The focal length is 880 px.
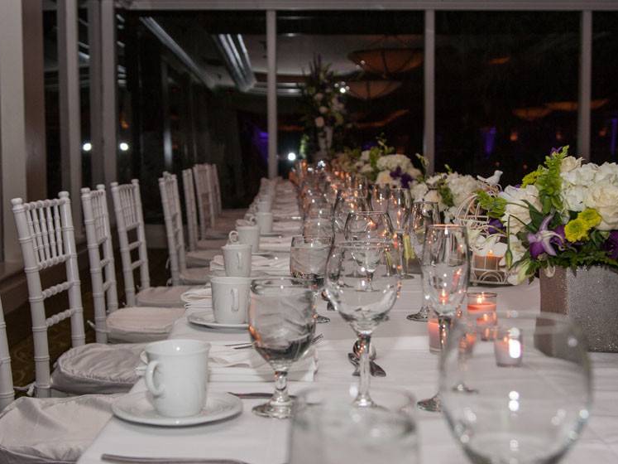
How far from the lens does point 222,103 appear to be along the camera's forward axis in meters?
9.32

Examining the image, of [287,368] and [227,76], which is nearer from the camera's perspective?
[287,368]

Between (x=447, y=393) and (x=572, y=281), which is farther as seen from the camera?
(x=572, y=281)

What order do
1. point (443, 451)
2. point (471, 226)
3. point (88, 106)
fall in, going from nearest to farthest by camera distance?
1. point (443, 451)
2. point (471, 226)
3. point (88, 106)

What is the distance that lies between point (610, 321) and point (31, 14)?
513 cm

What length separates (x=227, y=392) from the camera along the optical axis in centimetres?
126

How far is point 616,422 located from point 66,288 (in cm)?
200

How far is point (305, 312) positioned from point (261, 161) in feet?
26.9

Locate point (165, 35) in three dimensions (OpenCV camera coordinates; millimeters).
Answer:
(-1471, -2008, 8959)

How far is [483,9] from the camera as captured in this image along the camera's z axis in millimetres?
8690

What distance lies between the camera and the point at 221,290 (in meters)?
1.69

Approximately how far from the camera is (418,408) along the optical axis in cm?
118

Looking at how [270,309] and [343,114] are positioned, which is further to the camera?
[343,114]

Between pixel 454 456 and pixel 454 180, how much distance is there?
1639mm

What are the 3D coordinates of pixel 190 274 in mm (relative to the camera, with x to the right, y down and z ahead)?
(-547, 197, 4054)

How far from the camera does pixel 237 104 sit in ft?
30.2

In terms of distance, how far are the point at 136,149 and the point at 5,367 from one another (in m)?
7.10

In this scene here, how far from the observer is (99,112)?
8.43m

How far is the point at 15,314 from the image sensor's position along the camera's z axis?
5.36 m

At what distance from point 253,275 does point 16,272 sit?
11.7 feet

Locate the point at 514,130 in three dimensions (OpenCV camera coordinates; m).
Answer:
(2.13, -1.05, 9.12)

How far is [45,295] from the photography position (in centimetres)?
262

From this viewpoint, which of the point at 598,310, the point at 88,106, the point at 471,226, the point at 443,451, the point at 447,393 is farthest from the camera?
the point at 88,106
